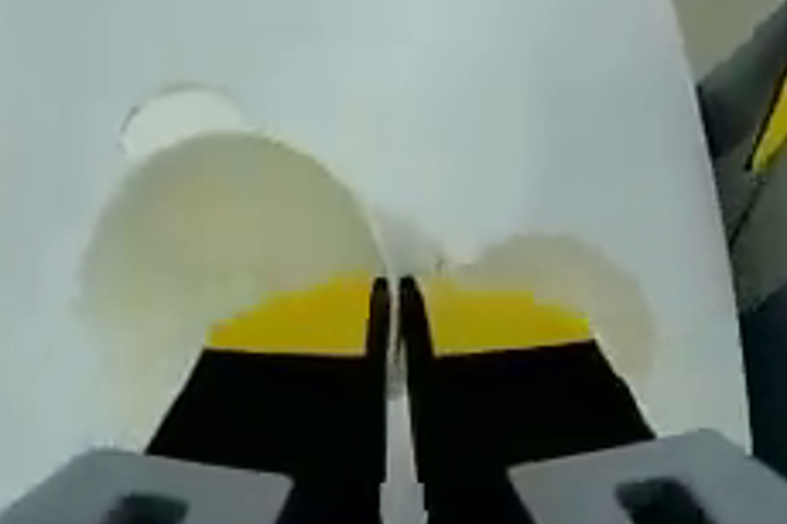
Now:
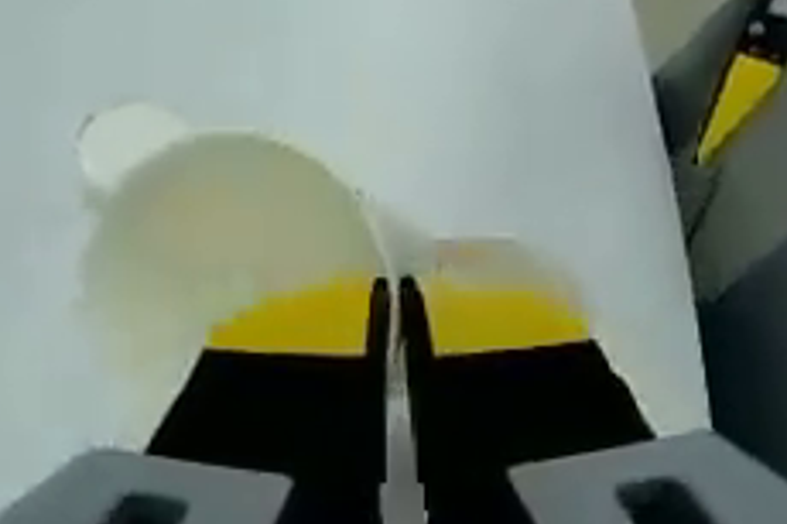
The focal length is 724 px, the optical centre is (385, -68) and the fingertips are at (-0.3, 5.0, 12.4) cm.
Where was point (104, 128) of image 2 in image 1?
[150, 117]
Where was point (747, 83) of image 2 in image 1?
out of view
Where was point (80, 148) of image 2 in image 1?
[123, 137]
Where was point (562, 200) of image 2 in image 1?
[603, 205]
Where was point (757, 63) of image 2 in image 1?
out of view
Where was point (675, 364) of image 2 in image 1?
[715, 373]
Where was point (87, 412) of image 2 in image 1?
[94, 409]
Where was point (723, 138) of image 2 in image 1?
[780, 144]
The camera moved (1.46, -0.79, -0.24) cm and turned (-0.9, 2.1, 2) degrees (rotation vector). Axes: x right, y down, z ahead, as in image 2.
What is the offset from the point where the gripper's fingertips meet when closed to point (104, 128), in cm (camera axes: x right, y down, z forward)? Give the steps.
Match in image 1: (150, 117)
Lens distortion: too large to triangulate
Estimated depth ≈ 27.3 cm
Right of the camera ≈ -11.5 cm
Down from the camera ≈ 8.0 cm
From the fingertips = (right, down, depth) − fingertips = (-11.5, 8.0, 27.3) − (-0.3, 5.0, 12.4) = (-11.2, 3.0, 14.9) cm
Between the fingers? no
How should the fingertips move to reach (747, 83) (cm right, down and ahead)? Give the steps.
Match in image 1: out of view, so can't triangulate
Estimated depth ≈ 26.8 cm
Right of the camera ≈ 15.0 cm
Down from the camera ≈ 6.2 cm
From the fingertips = (right, down, depth) − fingertips = (15.0, 6.2, 26.8) − (-0.3, 5.0, 12.4) = (15.3, 1.2, 14.4) cm
Between the fingers? no
